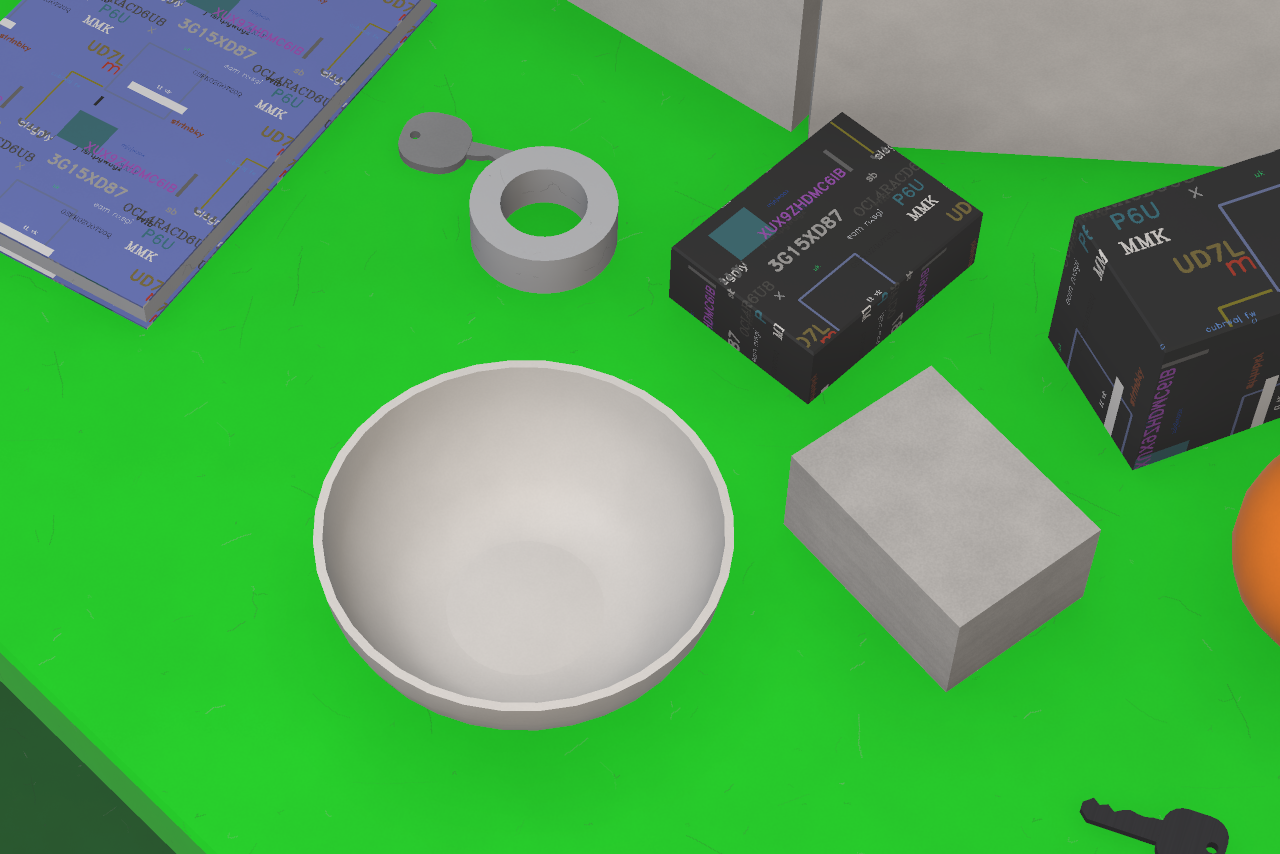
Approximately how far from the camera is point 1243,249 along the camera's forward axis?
3.313 ft

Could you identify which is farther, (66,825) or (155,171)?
(66,825)

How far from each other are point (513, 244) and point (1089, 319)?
0.681 ft

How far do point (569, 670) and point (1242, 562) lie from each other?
8.82 inches

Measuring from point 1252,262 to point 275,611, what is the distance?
351mm

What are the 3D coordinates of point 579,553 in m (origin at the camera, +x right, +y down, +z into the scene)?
(-0.021, 0.043, 1.010)

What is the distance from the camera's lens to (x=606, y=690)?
924 mm

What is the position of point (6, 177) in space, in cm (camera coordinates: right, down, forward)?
(-23.3, -9.2, 108.9)

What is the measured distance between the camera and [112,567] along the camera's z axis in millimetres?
1007

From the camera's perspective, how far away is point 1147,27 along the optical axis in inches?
41.78

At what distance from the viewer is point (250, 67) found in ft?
3.685

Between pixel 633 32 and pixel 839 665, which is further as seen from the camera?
pixel 633 32

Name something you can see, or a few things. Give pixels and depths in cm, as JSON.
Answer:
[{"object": "box", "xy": [824, 256], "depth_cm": 105.5}, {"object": "bowl", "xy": [523, 543], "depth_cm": 101.2}]

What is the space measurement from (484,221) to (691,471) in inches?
5.72

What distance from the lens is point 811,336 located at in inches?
40.70

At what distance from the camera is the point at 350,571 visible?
3.204ft

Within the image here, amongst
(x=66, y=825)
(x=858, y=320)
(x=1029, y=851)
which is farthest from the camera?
(x=66, y=825)

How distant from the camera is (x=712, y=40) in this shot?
1122mm
